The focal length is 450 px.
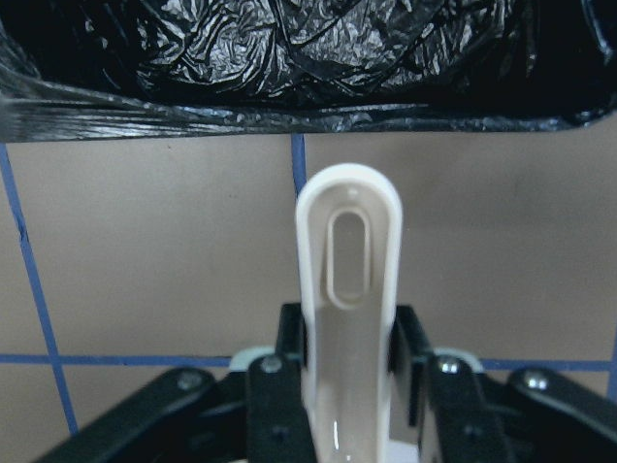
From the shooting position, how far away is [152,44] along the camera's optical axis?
13.08 inches

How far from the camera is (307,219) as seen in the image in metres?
0.142

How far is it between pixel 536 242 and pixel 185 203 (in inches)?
10.58

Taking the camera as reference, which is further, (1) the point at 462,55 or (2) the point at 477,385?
(1) the point at 462,55

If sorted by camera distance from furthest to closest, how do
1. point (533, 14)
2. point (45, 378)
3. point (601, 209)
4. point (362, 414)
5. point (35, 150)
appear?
point (45, 378)
point (35, 150)
point (601, 209)
point (533, 14)
point (362, 414)

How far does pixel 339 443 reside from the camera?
17.5cm

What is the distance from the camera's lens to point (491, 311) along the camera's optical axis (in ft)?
1.138

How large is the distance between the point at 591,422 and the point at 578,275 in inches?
11.05

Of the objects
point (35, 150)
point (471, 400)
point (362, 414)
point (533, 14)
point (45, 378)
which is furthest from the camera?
point (45, 378)

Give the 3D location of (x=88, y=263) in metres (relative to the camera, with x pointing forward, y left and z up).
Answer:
(0.385, 0.188, -0.027)

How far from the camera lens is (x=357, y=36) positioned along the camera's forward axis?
1.028 feet

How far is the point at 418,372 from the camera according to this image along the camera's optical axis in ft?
0.392

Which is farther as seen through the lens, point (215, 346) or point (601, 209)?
point (215, 346)

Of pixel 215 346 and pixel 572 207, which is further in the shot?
pixel 215 346

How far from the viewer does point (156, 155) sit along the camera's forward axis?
1.142 feet

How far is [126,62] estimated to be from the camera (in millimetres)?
338

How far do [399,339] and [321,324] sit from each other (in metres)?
0.032

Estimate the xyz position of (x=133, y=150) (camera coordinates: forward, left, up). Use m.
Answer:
(0.352, 0.137, 0.063)

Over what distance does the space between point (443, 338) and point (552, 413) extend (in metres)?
0.269

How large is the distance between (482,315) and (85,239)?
33.0 centimetres

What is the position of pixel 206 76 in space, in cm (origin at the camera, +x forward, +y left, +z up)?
(33.4, 7.6, 11.6)

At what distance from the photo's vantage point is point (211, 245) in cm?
36.3

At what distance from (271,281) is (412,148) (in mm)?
152
